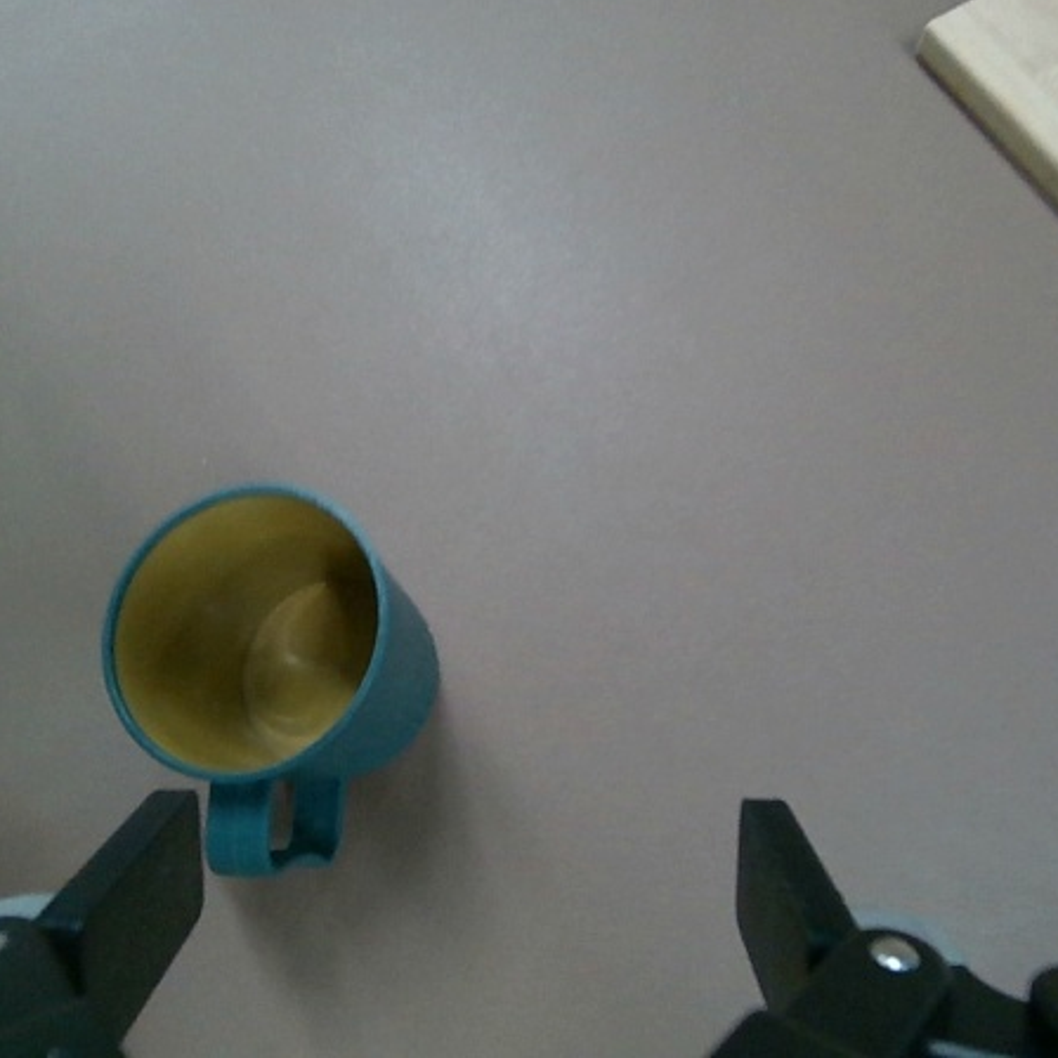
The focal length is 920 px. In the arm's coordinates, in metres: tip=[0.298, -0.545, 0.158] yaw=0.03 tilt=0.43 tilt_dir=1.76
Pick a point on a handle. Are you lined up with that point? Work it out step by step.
Handle: pixel (242, 808)
Where the gripper would land: (538, 836)
Offset right in the picture ≈ -0.075 m
Offset up in the picture ≈ 0.008 m
Picture right, in the arm's axes = (cos(yaw), sin(yaw)) = (cos(0.03), sin(0.03)) = (1.000, 0.030)
Picture up, in the arm's axes = (-sin(yaw), cos(yaw)) = (-0.030, 1.000)
Move = offset right * picture right + offset up * picture up = -0.075 * (1.000, 0.030) + 0.008 * (-0.030, 1.000) = (-0.075, 0.006) m
Goal = tip + move = (0.298, -0.545) + (-0.075, 0.006) = (0.223, -0.539) m
Length of the move = sqrt((-0.075)^2 + 0.006^2) = 0.075 m
Lined up (within 0.02 m)? 0.075 >= 0.02, so no
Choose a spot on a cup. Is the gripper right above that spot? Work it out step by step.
Cup: pixel (268, 650)
Where the gripper would land: (538, 836)
Offset right in the picture ≈ -0.103 m
Offset up in the picture ≈ 0.068 m
Picture right, in the arm's axes = (cos(yaw), sin(yaw)) = (cos(0.03), sin(0.03)) = (1.000, 0.030)
Picture up, in the arm's axes = (-sin(yaw), cos(yaw)) = (-0.030, 1.000)
Move = offset right * picture right + offset up * picture up = -0.103 * (1.000, 0.030) + 0.068 * (-0.030, 1.000) = (-0.105, 0.065) m
Goal = tip + move = (0.298, -0.545) + (-0.105, 0.065) = (0.193, -0.480) m
Length of the move = sqrt((-0.105)^2 + 0.065^2) = 0.123 m
Lined up (within 0.02 m)? 0.123 >= 0.02, so no
